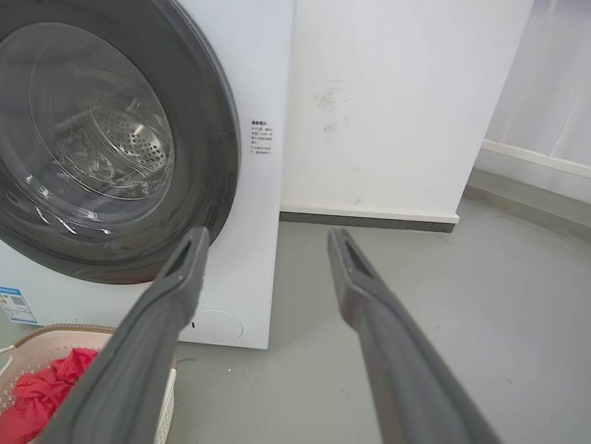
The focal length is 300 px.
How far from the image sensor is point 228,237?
50.7cm

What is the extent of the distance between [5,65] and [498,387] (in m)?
1.087

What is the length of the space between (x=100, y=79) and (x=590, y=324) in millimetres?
1285

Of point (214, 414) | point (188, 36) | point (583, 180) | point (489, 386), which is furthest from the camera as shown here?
point (583, 180)

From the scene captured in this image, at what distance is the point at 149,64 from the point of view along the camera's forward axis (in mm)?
346

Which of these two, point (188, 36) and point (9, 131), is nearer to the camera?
point (188, 36)

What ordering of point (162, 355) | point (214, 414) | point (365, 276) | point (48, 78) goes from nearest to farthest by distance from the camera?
point (162, 355)
point (365, 276)
point (48, 78)
point (214, 414)

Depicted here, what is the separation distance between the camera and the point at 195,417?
1.847 ft

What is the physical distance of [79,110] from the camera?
0.441m

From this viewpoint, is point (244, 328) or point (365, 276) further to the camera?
point (244, 328)

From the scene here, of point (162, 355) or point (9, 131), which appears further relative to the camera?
point (9, 131)

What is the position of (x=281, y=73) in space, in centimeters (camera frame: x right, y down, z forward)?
(-1.8, -18.6, 38.0)

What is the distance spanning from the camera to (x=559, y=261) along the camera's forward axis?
3.721 ft

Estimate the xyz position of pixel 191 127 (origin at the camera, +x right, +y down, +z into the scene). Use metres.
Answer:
(-0.135, -0.123, 0.381)

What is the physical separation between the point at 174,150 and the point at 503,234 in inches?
51.00

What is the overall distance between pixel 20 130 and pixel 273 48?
0.439 m

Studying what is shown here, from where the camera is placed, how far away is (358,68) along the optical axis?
91.8 centimetres

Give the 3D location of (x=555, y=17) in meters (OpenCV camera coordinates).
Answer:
(1.064, -0.835, 1.289)

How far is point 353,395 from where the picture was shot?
644 mm

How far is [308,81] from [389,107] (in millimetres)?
267

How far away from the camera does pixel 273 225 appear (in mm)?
496

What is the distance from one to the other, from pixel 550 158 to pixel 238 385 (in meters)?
1.660

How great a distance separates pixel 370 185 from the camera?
43.87 inches
